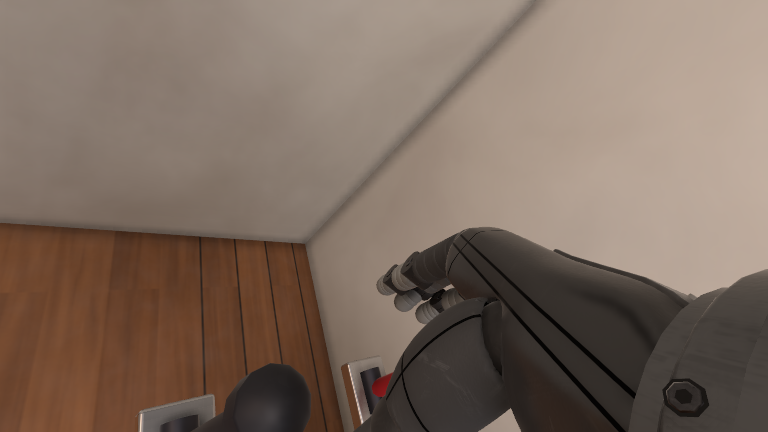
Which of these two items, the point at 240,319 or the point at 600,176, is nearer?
the point at 600,176

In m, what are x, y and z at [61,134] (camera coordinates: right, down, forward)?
(-0.531, -0.134, 0.530)

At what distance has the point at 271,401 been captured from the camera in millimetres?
110

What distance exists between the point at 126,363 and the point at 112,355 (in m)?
0.030

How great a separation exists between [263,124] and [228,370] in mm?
564

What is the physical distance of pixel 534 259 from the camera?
7.8 cm

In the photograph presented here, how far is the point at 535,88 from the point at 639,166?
0.216m

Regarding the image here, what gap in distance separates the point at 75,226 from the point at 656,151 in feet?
3.579

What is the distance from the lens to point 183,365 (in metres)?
0.698

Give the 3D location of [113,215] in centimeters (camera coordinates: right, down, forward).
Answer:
(-60.4, -0.1, 71.8)

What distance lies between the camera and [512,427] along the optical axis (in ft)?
1.728

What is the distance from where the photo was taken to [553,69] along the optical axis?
548 mm

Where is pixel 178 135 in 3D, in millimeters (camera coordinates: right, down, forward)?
(-382, -150, 597)

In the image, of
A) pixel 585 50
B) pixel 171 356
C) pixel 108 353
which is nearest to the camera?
pixel 585 50

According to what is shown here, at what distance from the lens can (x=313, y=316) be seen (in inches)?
37.84

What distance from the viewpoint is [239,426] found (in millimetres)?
108

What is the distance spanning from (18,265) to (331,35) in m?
0.742

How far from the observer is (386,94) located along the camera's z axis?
2.177ft

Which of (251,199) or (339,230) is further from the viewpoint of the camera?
(339,230)

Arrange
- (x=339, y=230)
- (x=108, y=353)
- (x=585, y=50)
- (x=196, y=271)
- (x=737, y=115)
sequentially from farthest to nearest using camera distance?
1. (x=339, y=230)
2. (x=196, y=271)
3. (x=108, y=353)
4. (x=585, y=50)
5. (x=737, y=115)

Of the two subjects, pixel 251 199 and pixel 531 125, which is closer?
pixel 531 125

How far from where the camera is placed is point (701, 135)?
0.402 meters

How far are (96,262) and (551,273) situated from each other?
92.4 cm
